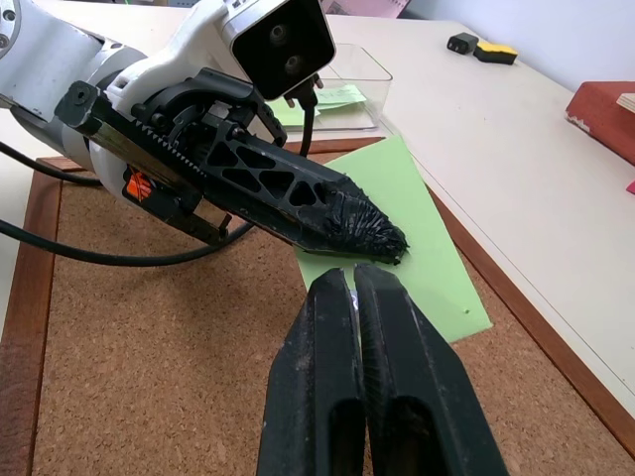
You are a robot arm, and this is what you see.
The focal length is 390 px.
* **less depth (the spot at pixel (117, 117) vs the spot at pixel (482, 207)):** the spot at pixel (117, 117)
* **less depth (the spot at pixel (357, 204) vs the spot at pixel (96, 293)):** the spot at pixel (357, 204)
* **less depth (the spot at pixel (190, 335) vs the spot at pixel (364, 125)):** the spot at pixel (190, 335)
